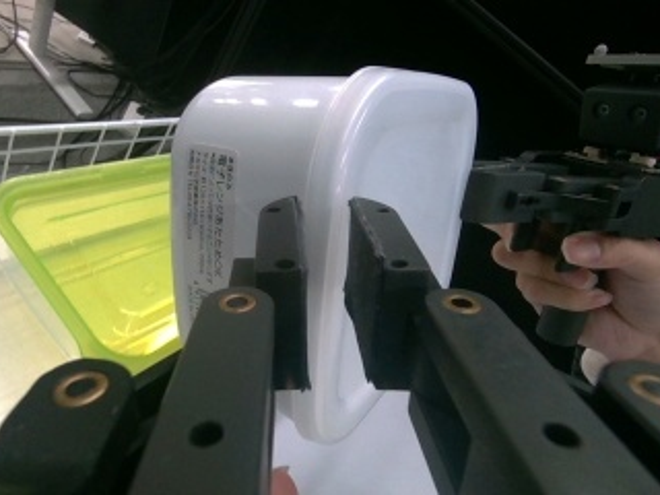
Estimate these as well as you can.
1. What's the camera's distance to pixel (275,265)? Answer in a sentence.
Pixel (275,265) is at a depth of 85 mm.
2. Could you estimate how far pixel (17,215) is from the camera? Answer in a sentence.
The camera sees pixel (17,215) at a depth of 191 mm.
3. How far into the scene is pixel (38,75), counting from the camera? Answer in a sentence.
The distance between the camera and pixel (38,75) comes out to 1523 mm.
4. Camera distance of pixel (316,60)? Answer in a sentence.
Relative to the camera, pixel (316,60) sits at a depth of 1356 mm.
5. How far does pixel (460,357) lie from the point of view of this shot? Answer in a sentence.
Pixel (460,357) sits 66 mm from the camera.
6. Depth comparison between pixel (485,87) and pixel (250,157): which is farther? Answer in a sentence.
Of pixel (485,87) and pixel (250,157), the camera is farther from pixel (485,87).
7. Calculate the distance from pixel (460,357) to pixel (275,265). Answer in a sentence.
Pixel (460,357) and pixel (275,265) are 37 mm apart.
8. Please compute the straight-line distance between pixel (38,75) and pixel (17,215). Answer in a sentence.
The distance separating pixel (38,75) and pixel (17,215) is roughly 1723 mm.
